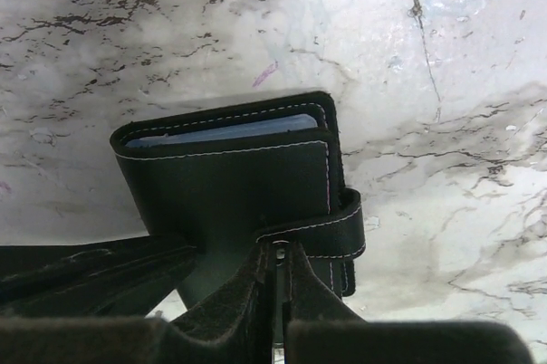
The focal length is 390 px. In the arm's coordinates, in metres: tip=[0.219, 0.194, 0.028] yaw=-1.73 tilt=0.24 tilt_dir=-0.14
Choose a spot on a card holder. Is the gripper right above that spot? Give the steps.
Card holder: pixel (234, 176)
Going straight down, the gripper lands at: (281, 218)
Offset right in the picture: about -0.015 m
Offset up in the picture: about 0.031 m
Picture right, in the arm's axes = (cos(yaw), sin(yaw)) = (cos(-1.73), sin(-1.73)) = (-0.159, -0.987)
Picture up, in the arm's axes = (-sin(yaw), cos(yaw)) = (0.987, -0.159)
Move = offset right * picture right + offset up * picture up = -0.015 * (-0.159, -0.987) + 0.031 * (0.987, -0.159) = (0.033, 0.010) m
Target = tip + move = (0.219, 0.194) + (0.033, 0.010) = (0.252, 0.204) m
Length of the move = sqrt(0.033^2 + 0.010^2) = 0.034 m
Lined up (within 0.02 m)? 0.034 >= 0.02, so no
